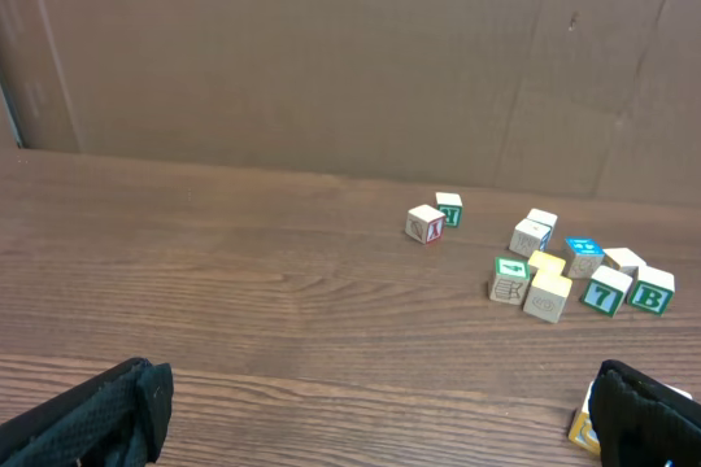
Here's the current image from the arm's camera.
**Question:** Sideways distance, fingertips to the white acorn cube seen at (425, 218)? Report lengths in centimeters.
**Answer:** That's 7 centimeters right.

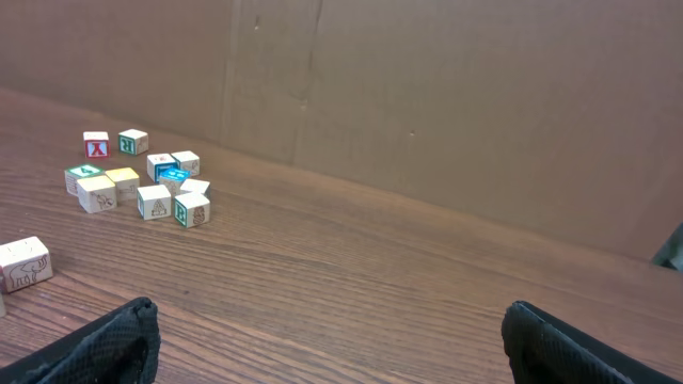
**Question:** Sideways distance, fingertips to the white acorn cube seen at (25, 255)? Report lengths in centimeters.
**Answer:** That's 26 centimeters left.

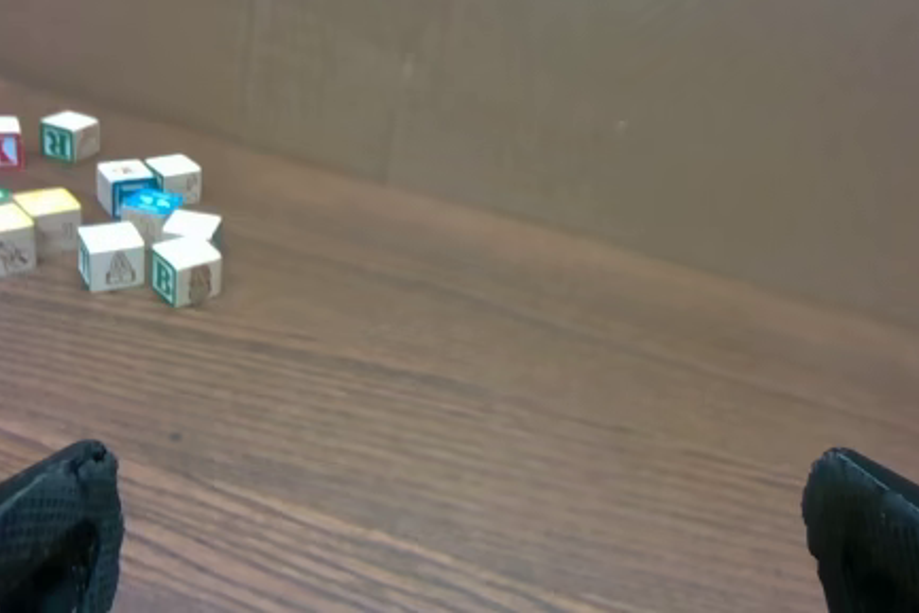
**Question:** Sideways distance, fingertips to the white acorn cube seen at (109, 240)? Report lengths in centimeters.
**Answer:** That's 22 centimeters left.

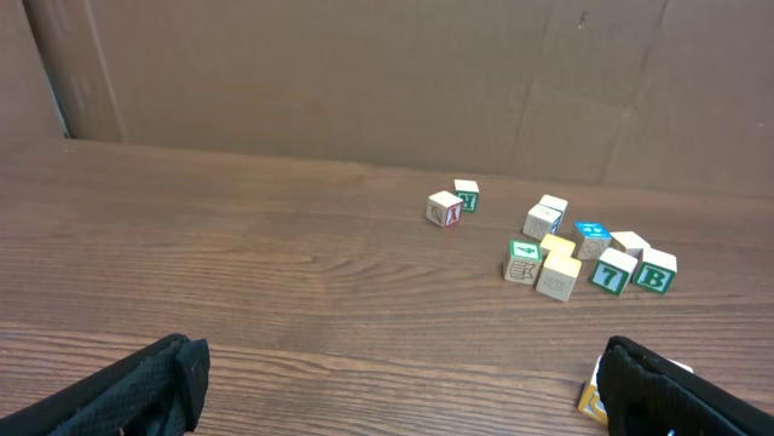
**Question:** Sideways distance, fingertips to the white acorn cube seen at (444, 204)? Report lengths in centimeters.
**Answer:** That's 7 centimeters right.

